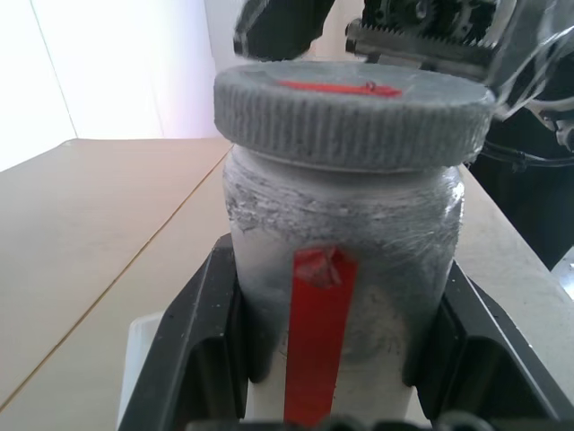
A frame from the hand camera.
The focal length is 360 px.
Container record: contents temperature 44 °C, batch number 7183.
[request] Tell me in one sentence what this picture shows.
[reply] A silvery container with a ridged lid and red markings stands between black gripper fingers over a pale tabletop, with some dark machinery behind it.
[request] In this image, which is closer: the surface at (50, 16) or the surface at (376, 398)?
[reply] surface at (376, 398)
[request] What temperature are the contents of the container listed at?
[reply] 44 °C
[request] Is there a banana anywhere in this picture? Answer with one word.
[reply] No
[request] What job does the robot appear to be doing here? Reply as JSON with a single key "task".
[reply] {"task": "handling a lidded container"}
